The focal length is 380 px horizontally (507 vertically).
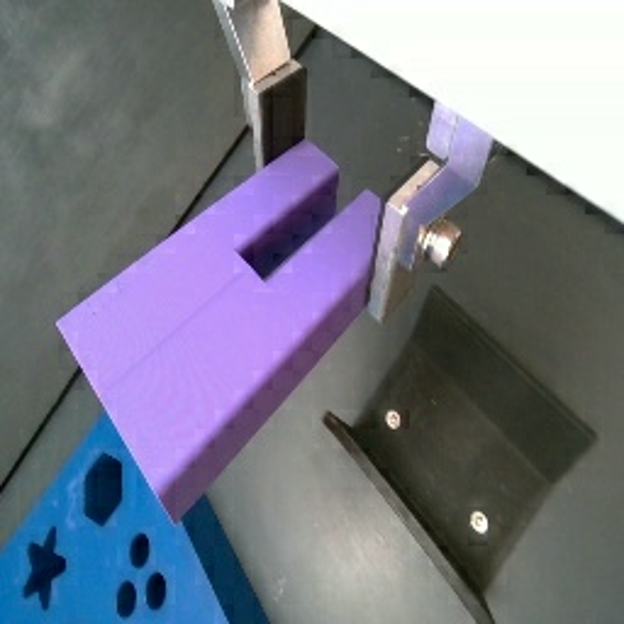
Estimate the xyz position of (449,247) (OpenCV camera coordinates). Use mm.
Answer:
(44, -15, 115)

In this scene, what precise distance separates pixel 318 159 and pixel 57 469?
391mm

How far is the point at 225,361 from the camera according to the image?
11.3 centimetres

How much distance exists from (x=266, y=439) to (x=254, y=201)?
0.699ft

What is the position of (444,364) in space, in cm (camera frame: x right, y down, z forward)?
(10.5, 2.8, 28.5)

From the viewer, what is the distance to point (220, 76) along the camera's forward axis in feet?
1.293

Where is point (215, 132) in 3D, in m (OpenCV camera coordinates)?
(-0.094, -0.145, 0.404)

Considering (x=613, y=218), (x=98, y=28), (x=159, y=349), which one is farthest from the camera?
(x=98, y=28)

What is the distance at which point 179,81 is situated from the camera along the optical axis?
0.383m

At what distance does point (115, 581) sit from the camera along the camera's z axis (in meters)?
0.287

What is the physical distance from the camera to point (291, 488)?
311 mm

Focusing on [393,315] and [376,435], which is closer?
[376,435]

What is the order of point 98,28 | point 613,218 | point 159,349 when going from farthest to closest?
1. point 98,28
2. point 613,218
3. point 159,349

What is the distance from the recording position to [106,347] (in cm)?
11.2

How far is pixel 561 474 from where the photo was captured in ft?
0.795

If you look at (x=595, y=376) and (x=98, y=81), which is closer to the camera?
(x=595, y=376)

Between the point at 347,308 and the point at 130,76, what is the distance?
1.128 feet

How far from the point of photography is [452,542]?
10.18 inches

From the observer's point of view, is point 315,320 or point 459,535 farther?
point 459,535

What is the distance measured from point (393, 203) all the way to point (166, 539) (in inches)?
10.21

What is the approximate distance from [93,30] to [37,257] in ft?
0.567

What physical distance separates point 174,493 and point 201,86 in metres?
0.367

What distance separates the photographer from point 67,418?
0.407 m
